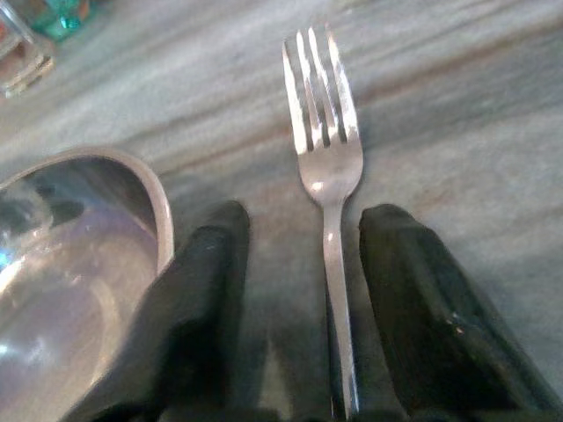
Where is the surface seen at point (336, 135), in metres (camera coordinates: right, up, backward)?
(0.020, 0.026, -0.133)

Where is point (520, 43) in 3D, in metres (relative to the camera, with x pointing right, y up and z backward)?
(0.085, 0.059, -0.127)

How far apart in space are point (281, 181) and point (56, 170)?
3.43 inches

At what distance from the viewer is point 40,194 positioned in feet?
0.478

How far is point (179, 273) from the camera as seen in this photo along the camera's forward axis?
0.231ft

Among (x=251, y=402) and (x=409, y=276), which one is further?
(x=251, y=402)

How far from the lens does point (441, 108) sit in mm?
125

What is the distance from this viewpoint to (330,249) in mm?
102

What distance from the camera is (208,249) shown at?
8.2cm

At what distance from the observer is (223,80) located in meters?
0.192

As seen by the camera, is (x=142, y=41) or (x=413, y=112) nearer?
(x=413, y=112)

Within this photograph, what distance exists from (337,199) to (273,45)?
0.113m

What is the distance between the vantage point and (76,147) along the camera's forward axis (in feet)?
0.713

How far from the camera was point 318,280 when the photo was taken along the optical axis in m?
0.102

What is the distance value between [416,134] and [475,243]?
46 mm

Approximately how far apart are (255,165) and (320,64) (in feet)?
0.195
